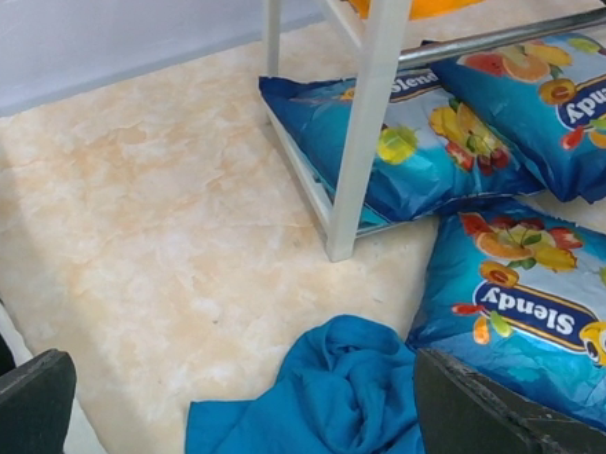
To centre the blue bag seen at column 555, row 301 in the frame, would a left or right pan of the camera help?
right
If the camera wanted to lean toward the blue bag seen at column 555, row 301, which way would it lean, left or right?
right
